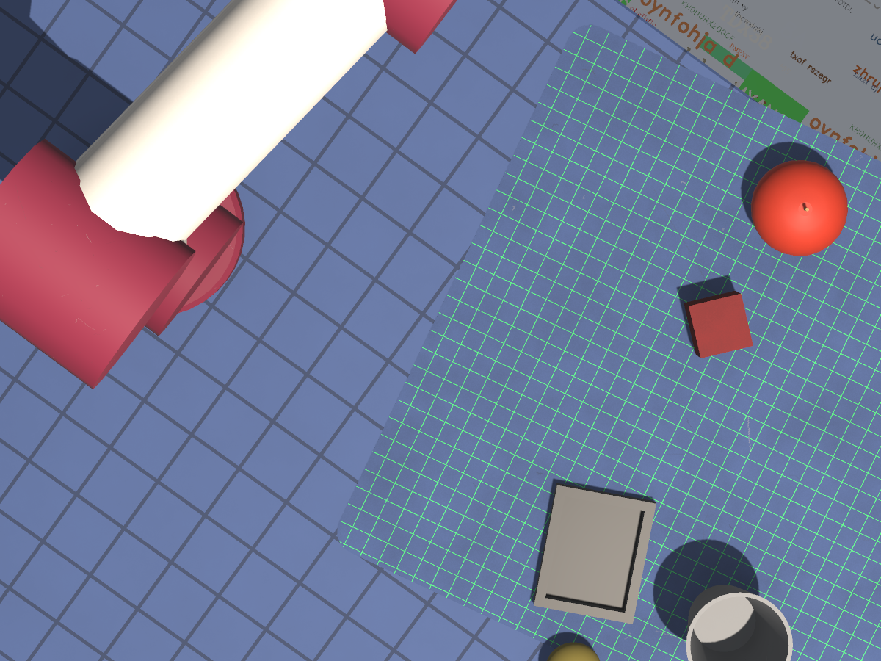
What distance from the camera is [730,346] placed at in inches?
80.53

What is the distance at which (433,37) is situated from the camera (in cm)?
206.9

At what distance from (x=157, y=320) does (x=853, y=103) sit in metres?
1.20

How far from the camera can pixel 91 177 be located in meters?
1.57

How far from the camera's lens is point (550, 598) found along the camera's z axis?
2083 mm

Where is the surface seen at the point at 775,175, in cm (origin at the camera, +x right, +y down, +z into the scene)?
(24.4, -11.3, 202.8)

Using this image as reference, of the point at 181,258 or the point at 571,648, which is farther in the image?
the point at 571,648

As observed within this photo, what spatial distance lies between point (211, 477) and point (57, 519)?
12.0cm

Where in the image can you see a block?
(718,324)

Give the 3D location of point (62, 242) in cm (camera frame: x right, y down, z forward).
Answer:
(-21.1, -4.9, 154.8)

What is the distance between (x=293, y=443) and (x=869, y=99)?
1048 mm

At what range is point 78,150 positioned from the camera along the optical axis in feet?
6.80

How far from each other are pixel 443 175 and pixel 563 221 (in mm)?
96

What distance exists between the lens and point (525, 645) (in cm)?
210.0

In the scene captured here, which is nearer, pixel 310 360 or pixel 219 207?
pixel 219 207

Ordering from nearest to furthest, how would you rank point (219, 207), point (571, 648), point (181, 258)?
1. point (181, 258)
2. point (219, 207)
3. point (571, 648)

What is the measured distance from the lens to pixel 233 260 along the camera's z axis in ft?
6.71

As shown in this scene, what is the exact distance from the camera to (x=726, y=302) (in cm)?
204.3
